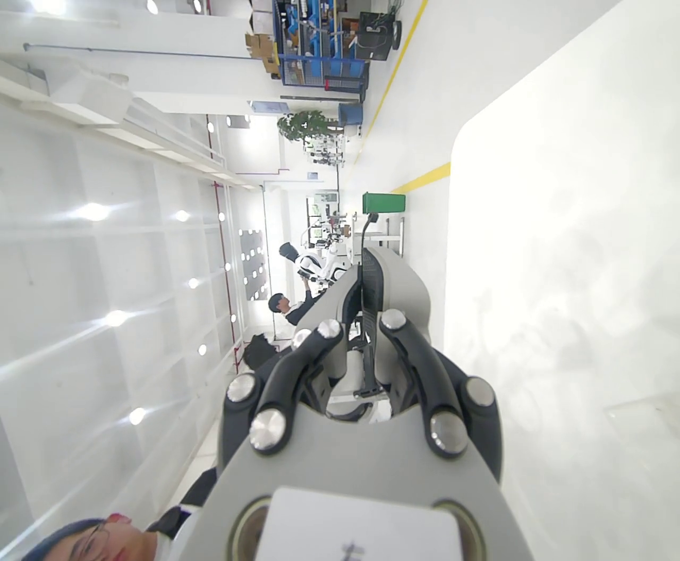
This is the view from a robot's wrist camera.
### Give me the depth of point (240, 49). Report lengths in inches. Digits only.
160.2

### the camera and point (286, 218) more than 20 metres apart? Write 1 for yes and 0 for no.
0

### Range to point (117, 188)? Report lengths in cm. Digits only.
441.4

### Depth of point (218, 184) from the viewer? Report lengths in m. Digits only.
7.269

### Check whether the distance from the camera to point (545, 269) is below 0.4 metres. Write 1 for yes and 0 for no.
1

